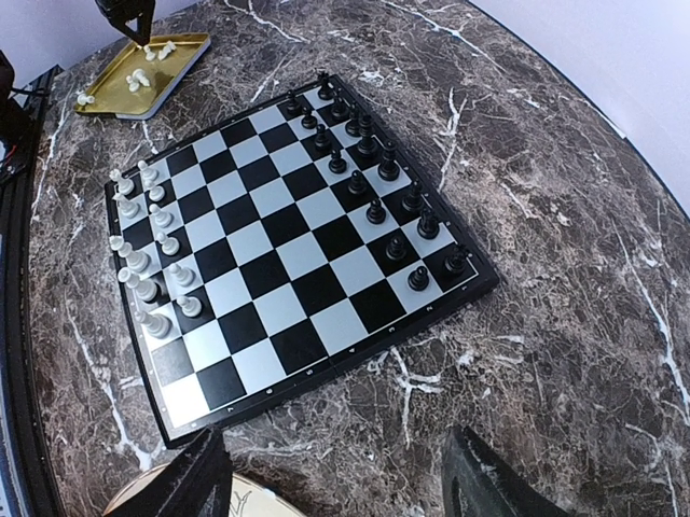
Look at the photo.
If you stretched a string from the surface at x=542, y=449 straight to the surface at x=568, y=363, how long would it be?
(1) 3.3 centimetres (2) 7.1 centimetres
2
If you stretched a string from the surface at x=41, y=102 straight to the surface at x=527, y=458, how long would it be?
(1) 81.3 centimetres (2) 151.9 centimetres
1
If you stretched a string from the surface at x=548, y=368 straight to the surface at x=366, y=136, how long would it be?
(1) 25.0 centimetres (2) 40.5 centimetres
1
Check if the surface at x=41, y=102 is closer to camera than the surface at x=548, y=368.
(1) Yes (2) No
2
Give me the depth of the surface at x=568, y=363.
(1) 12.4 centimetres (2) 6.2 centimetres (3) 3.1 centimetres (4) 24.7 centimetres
4
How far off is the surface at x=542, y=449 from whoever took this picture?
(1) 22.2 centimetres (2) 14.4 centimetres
1
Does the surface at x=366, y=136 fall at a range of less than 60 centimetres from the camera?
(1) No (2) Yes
2
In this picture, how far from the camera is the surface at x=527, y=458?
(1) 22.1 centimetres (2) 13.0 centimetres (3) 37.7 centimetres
1
